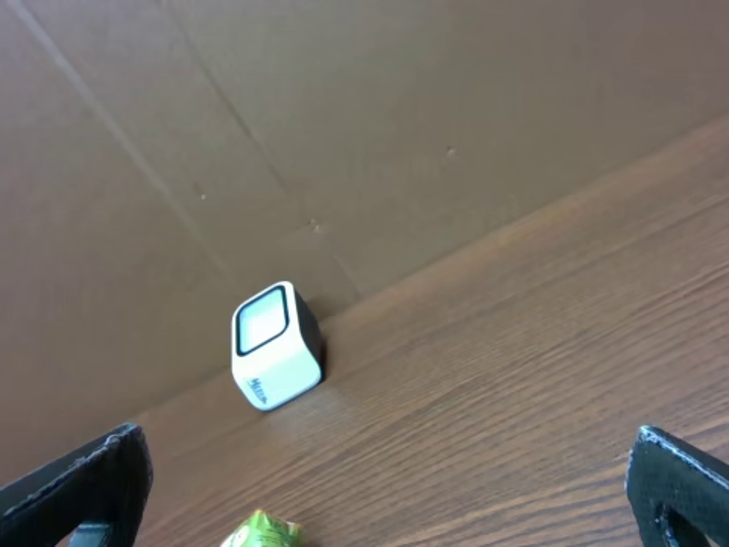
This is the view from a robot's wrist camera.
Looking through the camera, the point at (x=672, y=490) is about 3 in away.
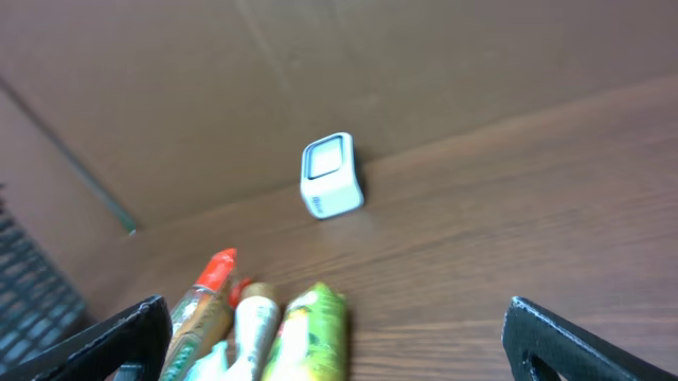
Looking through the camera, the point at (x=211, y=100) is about 28 in away.
